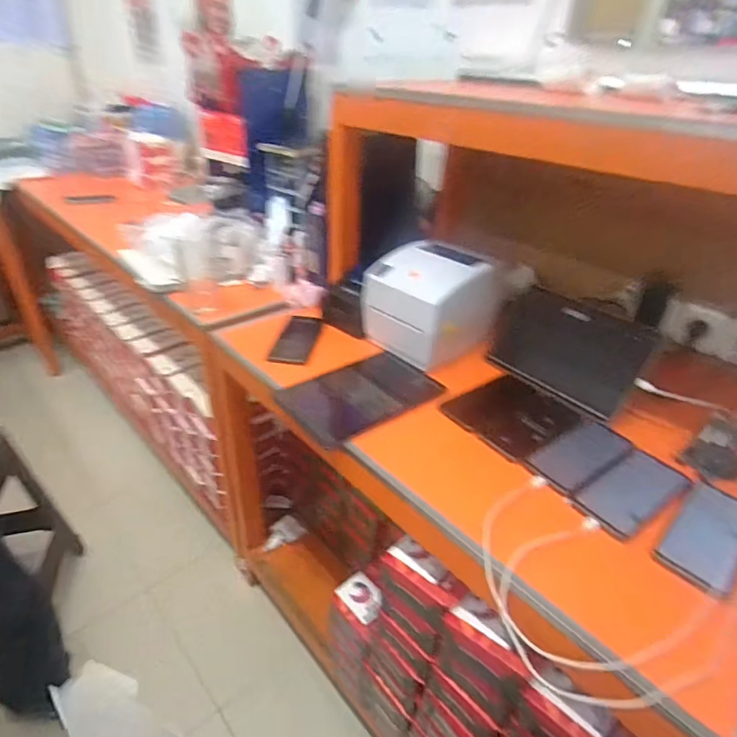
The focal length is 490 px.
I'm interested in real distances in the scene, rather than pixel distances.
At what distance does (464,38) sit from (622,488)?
3.581ft

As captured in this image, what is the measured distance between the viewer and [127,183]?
1.735 meters

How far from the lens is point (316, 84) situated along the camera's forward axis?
4.779ft

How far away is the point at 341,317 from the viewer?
98.5cm

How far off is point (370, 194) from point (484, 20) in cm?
46.7

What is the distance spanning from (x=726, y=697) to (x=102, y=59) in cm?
280.5

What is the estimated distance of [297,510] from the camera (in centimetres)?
137.5

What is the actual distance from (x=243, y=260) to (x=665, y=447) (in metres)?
0.966

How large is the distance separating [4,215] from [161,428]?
114.7 cm

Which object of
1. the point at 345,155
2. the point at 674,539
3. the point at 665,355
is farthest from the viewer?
the point at 345,155

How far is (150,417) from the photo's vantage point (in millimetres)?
1558

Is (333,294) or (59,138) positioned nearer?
(333,294)

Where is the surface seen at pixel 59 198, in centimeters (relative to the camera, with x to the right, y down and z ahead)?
(-110.0, -60.5, 173.0)

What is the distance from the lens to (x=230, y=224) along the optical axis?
1.170 metres

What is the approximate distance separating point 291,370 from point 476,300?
0.347 metres

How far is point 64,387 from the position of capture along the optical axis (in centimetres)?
202.4

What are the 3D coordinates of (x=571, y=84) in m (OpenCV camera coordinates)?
(0.363, -0.507, 0.867)

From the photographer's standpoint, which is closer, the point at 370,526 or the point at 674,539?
the point at 674,539

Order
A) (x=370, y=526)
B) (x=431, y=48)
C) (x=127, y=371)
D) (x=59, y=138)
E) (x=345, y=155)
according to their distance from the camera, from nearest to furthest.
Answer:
(x=345, y=155) → (x=370, y=526) → (x=431, y=48) → (x=127, y=371) → (x=59, y=138)

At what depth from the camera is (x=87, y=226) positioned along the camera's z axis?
167.4 centimetres

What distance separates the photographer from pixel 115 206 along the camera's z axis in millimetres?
1718

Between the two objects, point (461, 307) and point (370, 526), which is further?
point (370, 526)

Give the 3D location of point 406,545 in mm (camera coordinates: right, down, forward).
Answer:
(55, 259, 708)
